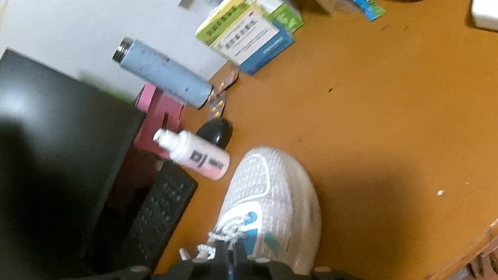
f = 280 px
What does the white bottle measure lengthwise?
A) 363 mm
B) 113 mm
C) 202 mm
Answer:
B
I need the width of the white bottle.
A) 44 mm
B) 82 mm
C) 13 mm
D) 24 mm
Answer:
A
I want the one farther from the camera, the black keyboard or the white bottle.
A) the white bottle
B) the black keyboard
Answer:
B
